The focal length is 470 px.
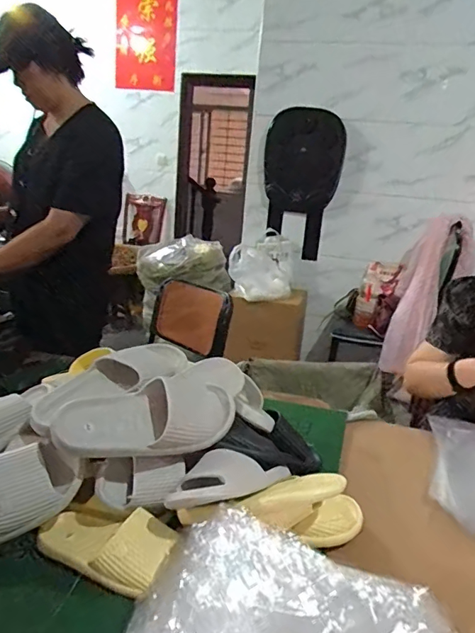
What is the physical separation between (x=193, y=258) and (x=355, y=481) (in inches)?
74.15

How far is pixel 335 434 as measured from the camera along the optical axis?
104.4 cm

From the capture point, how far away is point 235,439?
761mm

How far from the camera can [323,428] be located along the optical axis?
1059 millimetres

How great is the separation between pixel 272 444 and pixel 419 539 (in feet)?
0.902

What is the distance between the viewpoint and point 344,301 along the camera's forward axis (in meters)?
2.563

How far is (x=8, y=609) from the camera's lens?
0.585 metres

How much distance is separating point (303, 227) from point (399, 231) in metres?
0.531

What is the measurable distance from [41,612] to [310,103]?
239.6 centimetres

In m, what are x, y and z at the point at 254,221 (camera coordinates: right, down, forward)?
(0.098, -0.555, 2.729)

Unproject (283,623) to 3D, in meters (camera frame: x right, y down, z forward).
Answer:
(0.053, 0.351, 0.531)

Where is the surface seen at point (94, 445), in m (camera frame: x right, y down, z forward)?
(-0.201, 0.182, 0.653)

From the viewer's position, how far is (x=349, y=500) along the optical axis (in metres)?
0.784

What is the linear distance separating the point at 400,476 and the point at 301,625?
43.2cm

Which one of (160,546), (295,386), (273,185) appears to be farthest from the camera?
(273,185)

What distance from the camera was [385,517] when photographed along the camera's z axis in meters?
0.785

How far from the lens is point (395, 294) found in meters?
2.360

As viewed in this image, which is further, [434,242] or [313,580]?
[434,242]

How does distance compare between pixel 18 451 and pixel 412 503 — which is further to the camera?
pixel 412 503

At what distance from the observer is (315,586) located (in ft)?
1.886

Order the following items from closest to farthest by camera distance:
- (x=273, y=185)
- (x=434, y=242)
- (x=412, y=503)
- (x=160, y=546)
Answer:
1. (x=160, y=546)
2. (x=412, y=503)
3. (x=434, y=242)
4. (x=273, y=185)

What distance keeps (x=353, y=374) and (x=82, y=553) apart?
2.968 feet
